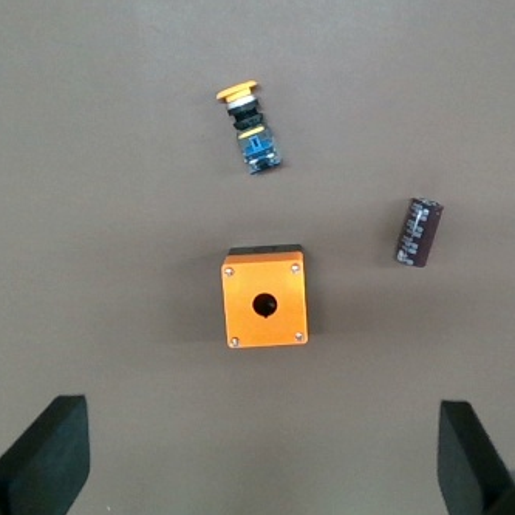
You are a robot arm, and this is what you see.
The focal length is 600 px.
(1) In which lateral direction, left or right, does the orange box near (266, 300) sit relative to the gripper?
Solution: left
